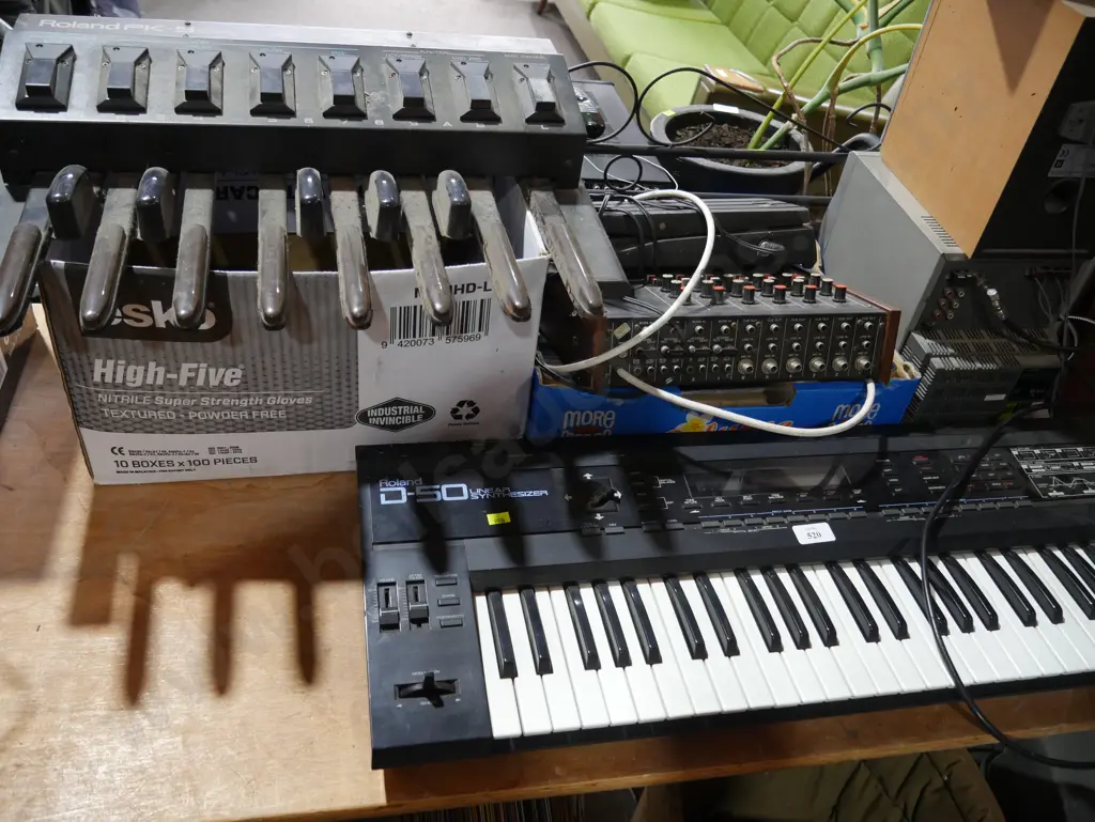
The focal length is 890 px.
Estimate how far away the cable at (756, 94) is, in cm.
119.4
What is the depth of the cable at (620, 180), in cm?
117.1
